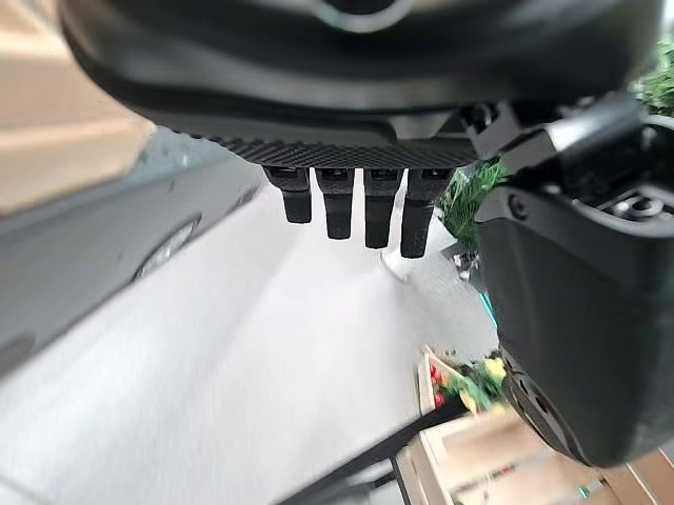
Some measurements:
closer one? the surface at (x=565, y=311) / the surface at (x=280, y=409)
(A) the surface at (x=565, y=311) (B) the surface at (x=280, y=409)
(A) the surface at (x=565, y=311)
Which lies at a shorter distance from the camera: the surface at (x=405, y=250) or the surface at (x=467, y=123)?
(A) the surface at (x=467, y=123) (B) the surface at (x=405, y=250)
(A) the surface at (x=467, y=123)
Tell me the distance between the camera and the surface at (x=256, y=342).
(A) 4.185 m (B) 1.920 m (C) 0.404 m (D) 0.881 m
(D) 0.881 m
what is distance of the surface at (x=583, y=367) to the camera
(A) 0.066 m (B) 0.018 m (C) 0.034 m (D) 0.009 m
(A) 0.066 m
